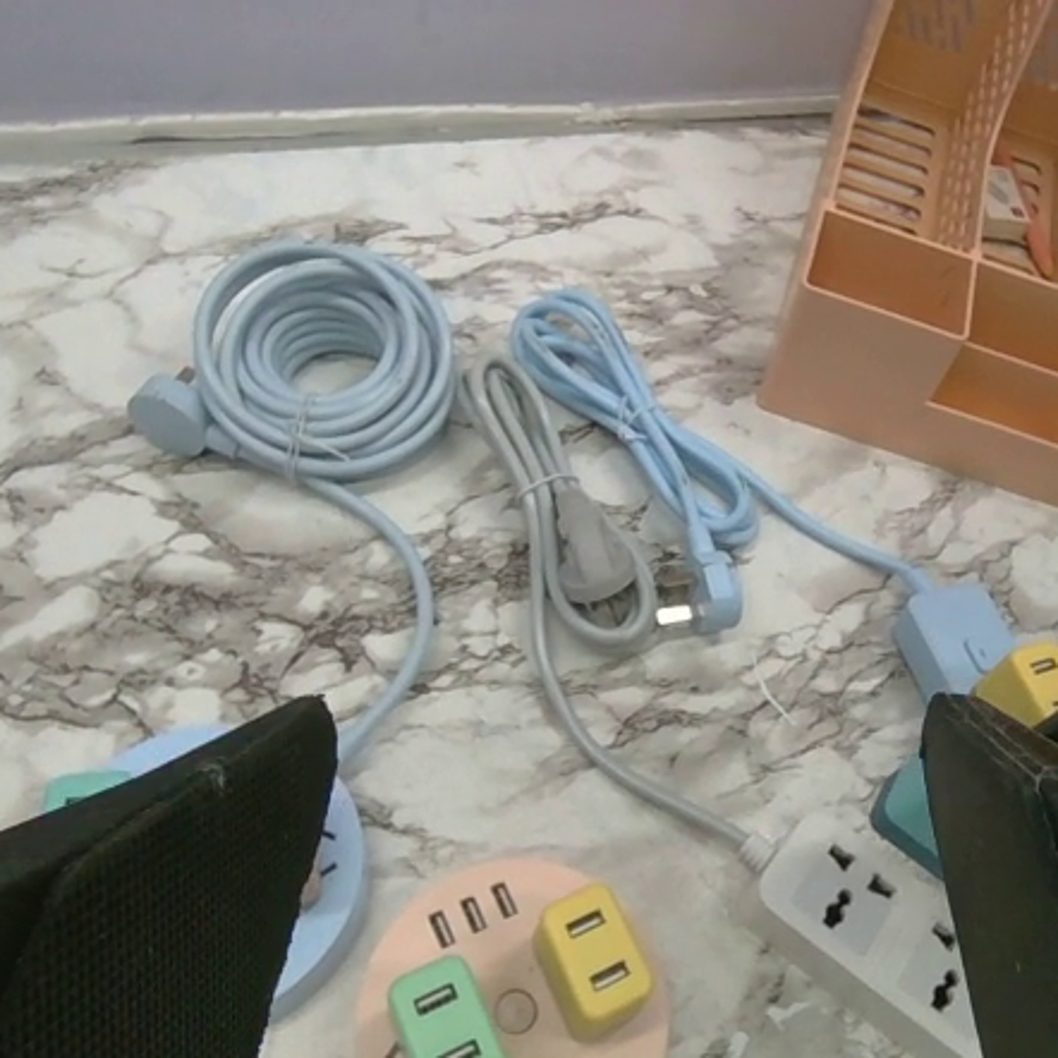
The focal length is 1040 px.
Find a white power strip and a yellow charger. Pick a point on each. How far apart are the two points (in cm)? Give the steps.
White power strip: at (858, 915), depth ≈ 39.9 cm
Yellow charger: at (590, 951), depth ≈ 32.9 cm
Offset in the image plane ≈ 9.8 cm
Depth offset = 39.9 - 32.9 = 7.0 cm
Straight-line distance = sqrt(offset in the image plane^2 + depth offset^2) = sqrt(9.8^2 + 7.0^2) = 12.0 cm
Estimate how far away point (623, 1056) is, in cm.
35.6
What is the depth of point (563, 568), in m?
0.462
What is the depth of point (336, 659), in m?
0.442
